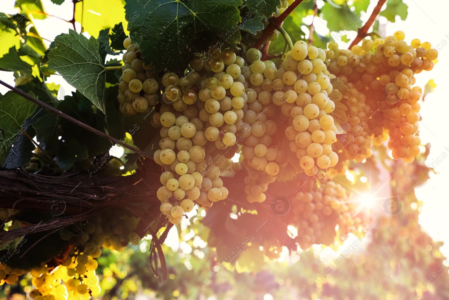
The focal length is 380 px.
object width the grape bunch at pixel (386, 88) (centimeters): 10.1
the grape bunch at pixel (386, 88) observed depth (centimeters): 43.0
the large lobed leaf at pixel (80, 65) distance from viewpoint (centimeters): 35.7
